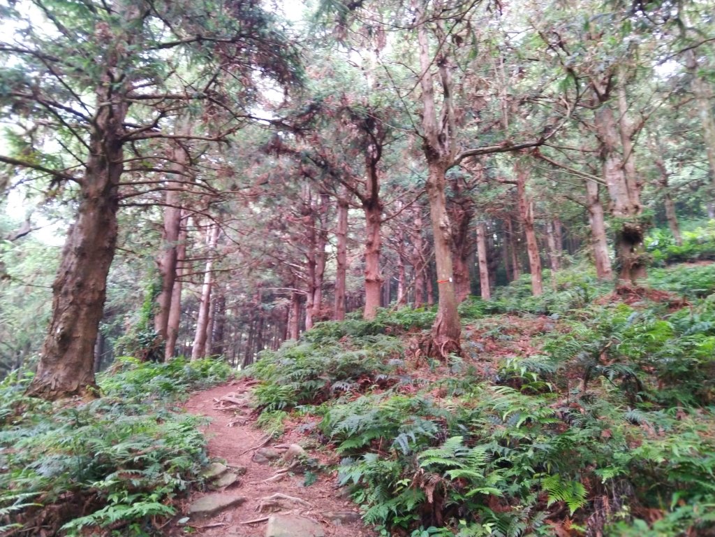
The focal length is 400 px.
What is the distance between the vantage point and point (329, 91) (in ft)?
35.0

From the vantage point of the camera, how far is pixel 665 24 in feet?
18.7

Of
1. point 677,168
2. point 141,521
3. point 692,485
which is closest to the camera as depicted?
point 692,485

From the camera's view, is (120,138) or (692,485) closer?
(692,485)

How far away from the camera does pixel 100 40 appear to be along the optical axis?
611cm

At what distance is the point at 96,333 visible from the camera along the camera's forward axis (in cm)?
675

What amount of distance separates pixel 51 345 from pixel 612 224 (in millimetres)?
11620

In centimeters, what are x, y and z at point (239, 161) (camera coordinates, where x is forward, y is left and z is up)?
(1173, 349, 314)

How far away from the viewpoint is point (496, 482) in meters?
3.29

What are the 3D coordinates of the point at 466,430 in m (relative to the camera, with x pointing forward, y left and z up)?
(4.07, -1.11, -1.65)

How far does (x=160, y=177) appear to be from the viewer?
10.8m

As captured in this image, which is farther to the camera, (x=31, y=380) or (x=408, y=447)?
(x=31, y=380)

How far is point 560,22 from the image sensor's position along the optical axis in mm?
8430

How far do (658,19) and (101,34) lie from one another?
869cm

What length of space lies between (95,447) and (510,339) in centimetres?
720

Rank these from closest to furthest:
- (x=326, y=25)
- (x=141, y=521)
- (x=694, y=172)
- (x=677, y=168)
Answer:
(x=141, y=521) < (x=326, y=25) < (x=677, y=168) < (x=694, y=172)

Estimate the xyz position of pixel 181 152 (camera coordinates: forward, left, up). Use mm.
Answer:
(12430, 5482, 3607)

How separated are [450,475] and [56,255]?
16236mm

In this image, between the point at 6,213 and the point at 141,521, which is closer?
the point at 141,521

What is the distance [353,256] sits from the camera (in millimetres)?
21312

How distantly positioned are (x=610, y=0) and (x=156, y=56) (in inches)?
275

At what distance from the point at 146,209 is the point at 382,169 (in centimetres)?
742

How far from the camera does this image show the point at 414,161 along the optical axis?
15047mm
